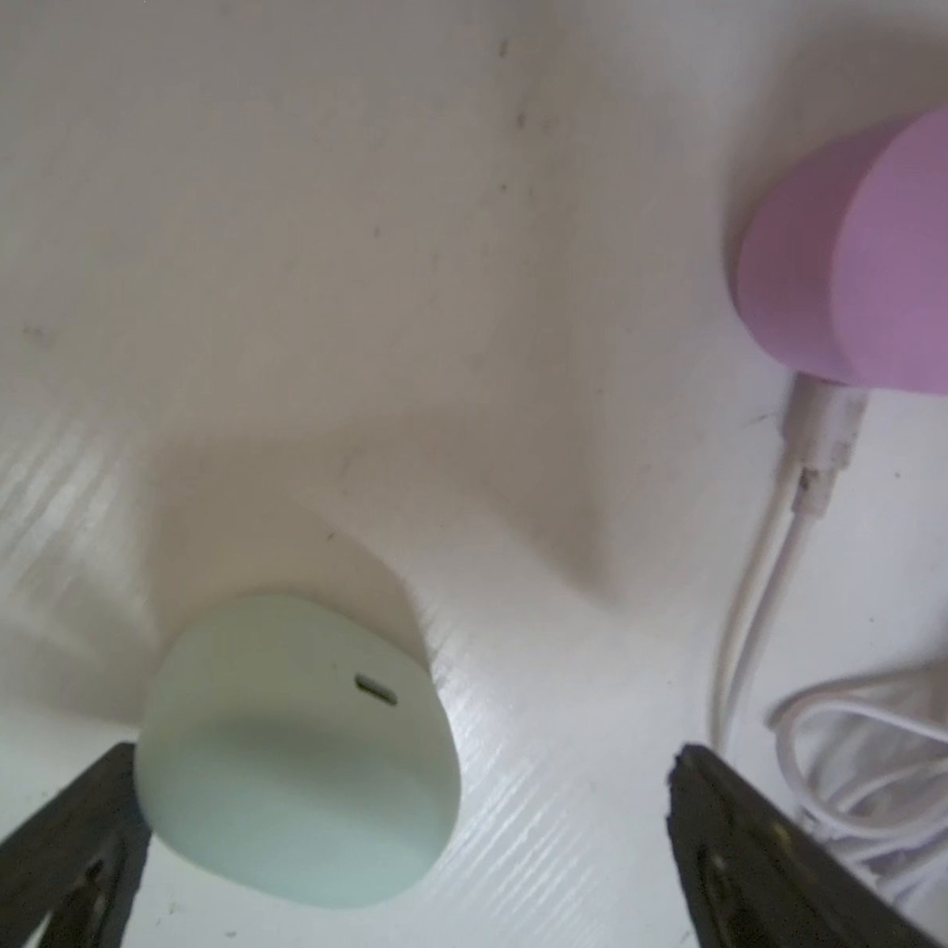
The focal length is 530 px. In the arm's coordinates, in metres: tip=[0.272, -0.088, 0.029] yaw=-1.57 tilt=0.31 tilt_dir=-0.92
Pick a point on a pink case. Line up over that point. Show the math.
Pink case: at (936, 253)
Where the gripper would land: (411, 771)
Offset right in the image ≈ 0.082 m
Offset up in the image ≈ 0.083 m
Image right, in the arm's axes = (cos(yaw), sin(yaw)) = (cos(-1.57), sin(-1.57)) = (0.001, -1.000)
Image up, in the arm's axes = (-sin(yaw), cos(yaw)) = (1.000, 0.001)
Move = offset right * image right + offset up * image up = 0.082 * (0.001, -1.000) + 0.083 * (1.000, 0.001) = (0.083, -0.082) m
Goal = tip + move = (0.272, -0.088) + (0.083, -0.082) = (0.355, -0.170) m
Length of the move = sqrt(0.083^2 + (-0.082)^2) = 0.117 m
Lined up before the move (within 0.02 m)? 0.117 >= 0.02, so no
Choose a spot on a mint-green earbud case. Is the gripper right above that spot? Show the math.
Mint-green earbud case: at (295, 756)
Where the gripper would land: (411, 771)
Offset right in the image ≈ -0.020 m
Offset up in the image ≈ 0.015 m
Image right, in the arm's axes = (cos(yaw), sin(yaw)) = (cos(-1.57), sin(-1.57)) = (0.001, -1.000)
Image up, in the arm's axes = (-sin(yaw), cos(yaw)) = (1.000, 0.001)
Move = offset right * image right + offset up * image up = -0.020 * (0.001, -1.000) + 0.015 * (1.000, 0.001) = (0.015, 0.020) m
Goal = tip + move = (0.272, -0.088) + (0.015, 0.020) = (0.287, -0.068) m
Length of the move = sqrt(0.015^2 + 0.020^2) = 0.025 m
Lined up (within 0.02 m)? 0.025 >= 0.02, so no
